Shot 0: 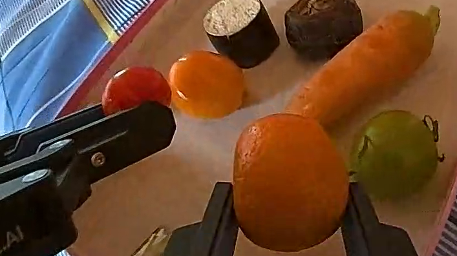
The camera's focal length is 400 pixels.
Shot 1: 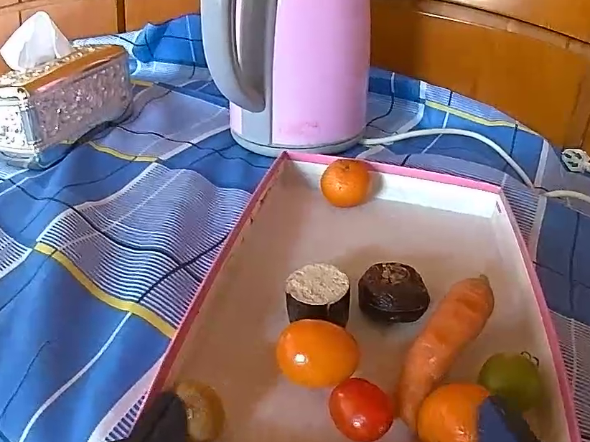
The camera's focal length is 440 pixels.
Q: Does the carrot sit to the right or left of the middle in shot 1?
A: right
